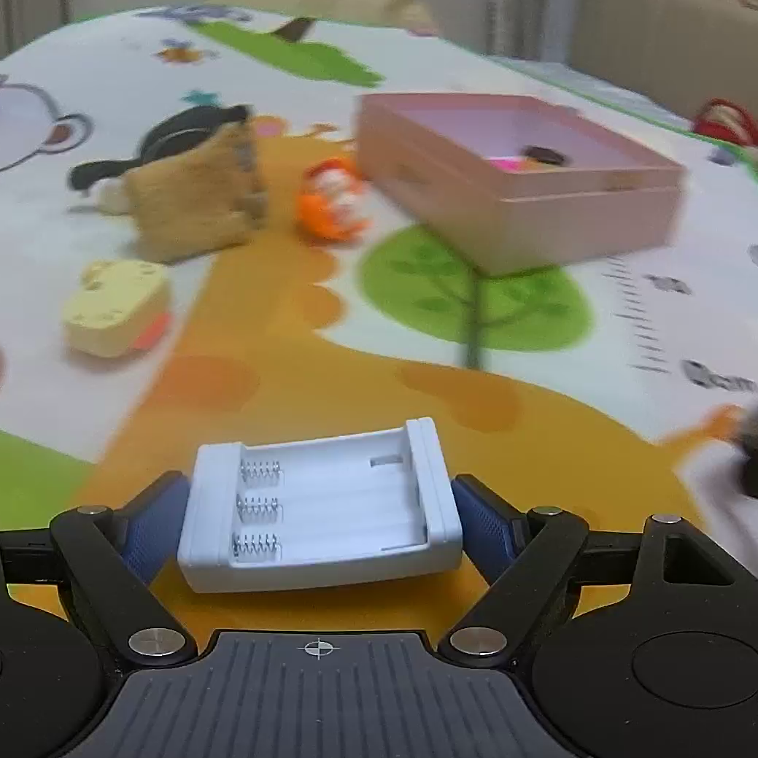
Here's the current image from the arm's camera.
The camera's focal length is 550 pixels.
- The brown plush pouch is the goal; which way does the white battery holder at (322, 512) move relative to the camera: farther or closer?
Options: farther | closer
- farther
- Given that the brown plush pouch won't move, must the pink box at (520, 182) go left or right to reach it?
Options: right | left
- left
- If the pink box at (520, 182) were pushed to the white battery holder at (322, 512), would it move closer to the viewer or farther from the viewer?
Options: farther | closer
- closer
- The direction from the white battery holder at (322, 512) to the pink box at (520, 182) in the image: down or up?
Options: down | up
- up
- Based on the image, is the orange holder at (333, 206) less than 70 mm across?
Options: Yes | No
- Yes
